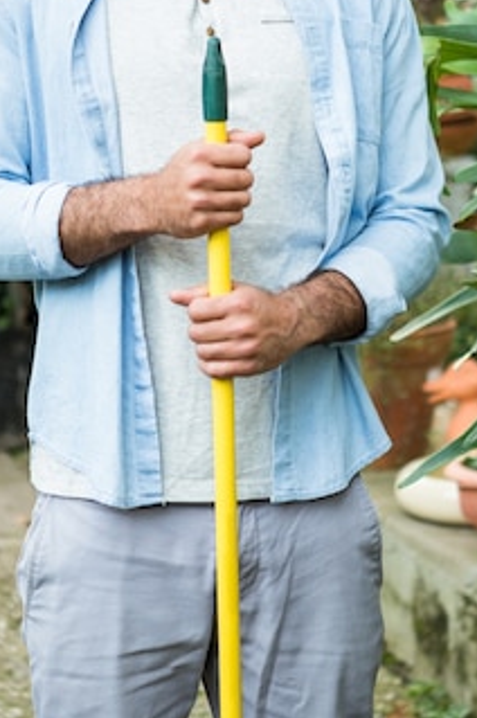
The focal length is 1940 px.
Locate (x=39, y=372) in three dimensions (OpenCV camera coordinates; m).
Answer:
(-0.23, 0.02, 2.28)

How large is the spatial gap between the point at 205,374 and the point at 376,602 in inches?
15.6

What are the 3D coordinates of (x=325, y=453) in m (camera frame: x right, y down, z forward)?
(0.10, 0.11, 2.26)

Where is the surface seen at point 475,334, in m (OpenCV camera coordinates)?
(0.62, -0.06, 5.03)

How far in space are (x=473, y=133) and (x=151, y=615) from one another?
3.21 m

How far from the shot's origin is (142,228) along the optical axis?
208 cm

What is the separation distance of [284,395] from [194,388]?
0.34ft

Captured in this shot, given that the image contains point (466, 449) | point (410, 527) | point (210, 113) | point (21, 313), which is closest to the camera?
point (210, 113)

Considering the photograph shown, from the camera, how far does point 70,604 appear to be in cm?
223

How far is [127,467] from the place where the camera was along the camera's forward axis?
2.19 m

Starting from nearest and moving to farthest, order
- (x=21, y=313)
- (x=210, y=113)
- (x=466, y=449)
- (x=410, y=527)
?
1. (x=210, y=113)
2. (x=466, y=449)
3. (x=410, y=527)
4. (x=21, y=313)

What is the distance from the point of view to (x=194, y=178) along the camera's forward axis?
2.00 metres

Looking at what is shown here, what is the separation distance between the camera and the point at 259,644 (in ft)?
7.45

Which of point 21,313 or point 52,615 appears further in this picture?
point 21,313

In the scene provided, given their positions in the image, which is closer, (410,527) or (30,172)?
(30,172)

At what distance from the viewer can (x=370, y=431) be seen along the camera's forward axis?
7.71ft

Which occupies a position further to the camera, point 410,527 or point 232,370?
point 410,527

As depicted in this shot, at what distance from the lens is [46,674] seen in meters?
2.26

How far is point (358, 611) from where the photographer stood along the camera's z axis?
2.31m

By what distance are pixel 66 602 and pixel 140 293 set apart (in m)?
0.36

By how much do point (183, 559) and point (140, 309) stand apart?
11.3 inches

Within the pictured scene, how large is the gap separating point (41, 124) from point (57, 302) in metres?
0.21

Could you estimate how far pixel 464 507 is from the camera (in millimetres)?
3670
